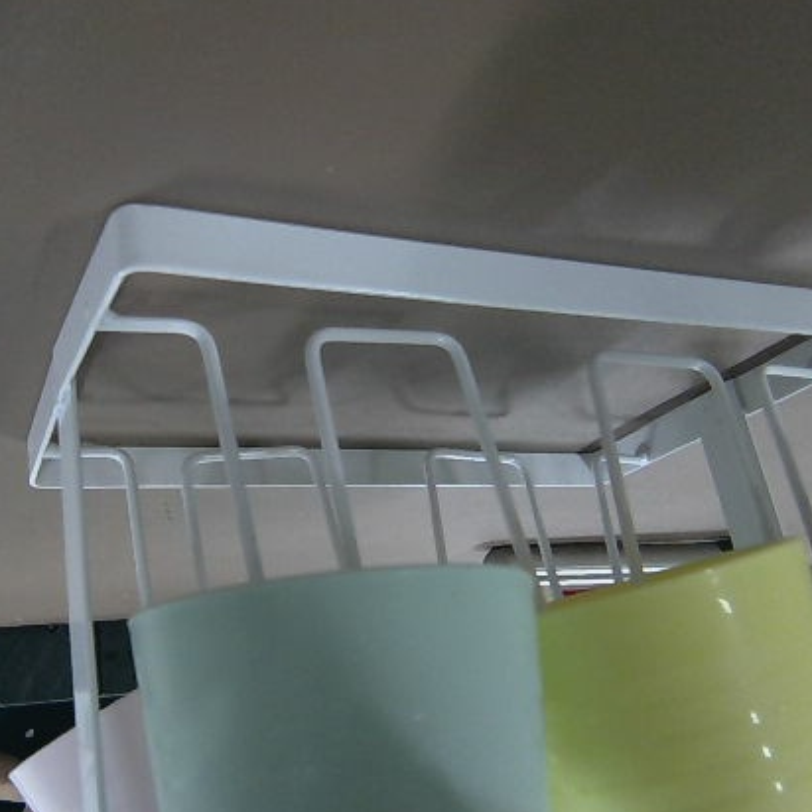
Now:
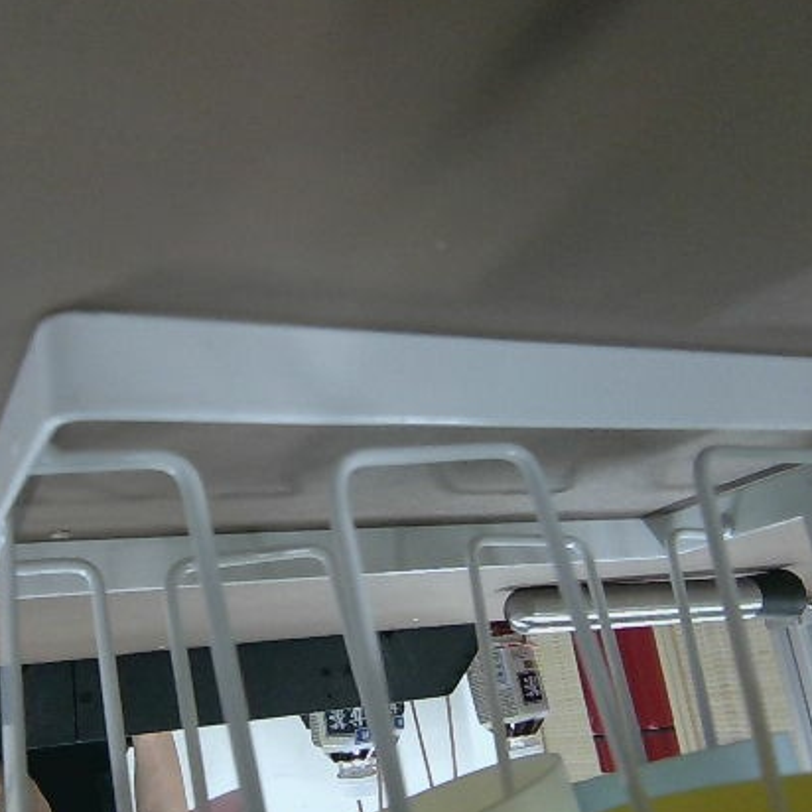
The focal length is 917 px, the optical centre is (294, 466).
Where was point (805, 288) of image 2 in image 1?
[611, 211]
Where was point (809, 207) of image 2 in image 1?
[581, 143]
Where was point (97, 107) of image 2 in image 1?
[111, 72]
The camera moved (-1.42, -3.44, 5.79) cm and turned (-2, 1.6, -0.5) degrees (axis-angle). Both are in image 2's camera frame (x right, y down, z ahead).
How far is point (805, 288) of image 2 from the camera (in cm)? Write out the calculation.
Match in image 1: (611, 211)
Lens distortion: small
Corrected for the turn = (611, 211) rotated by (2, -1.6, 0.5) degrees = (588, 181)
Disparity in x = 588 - 805 = -217 px
Pixels from centre = 588 - 294 = 294 px
Depth = (focal length · move right - pixels from centre · move ahead) / disparity = (917 · (-1.42) - 294 · 5.79) / (-217) = (-1302.14 - 1702.26) / (-217) = -3004.4 / (-217) = 13.8 cm
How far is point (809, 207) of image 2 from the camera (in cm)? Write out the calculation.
Match in image 1: (581, 143)
Lens distortion: small
Corrected for the turn = (581, 143) rotated by (2, -1.6, 0.5) degrees = (560, 112)
Disparity in x = 560 - 809 = -249 px
Pixels from centre = 560 - 294 = 266 px
Depth = (focal length · move right - pixels from centre · move ahead) / disparity = (917 · (-1.42) - 266 · 5.79) / (-249) = (-1302.14 - 1540.14) / (-249) = -2842.28 / (-249) = 11.4 cm
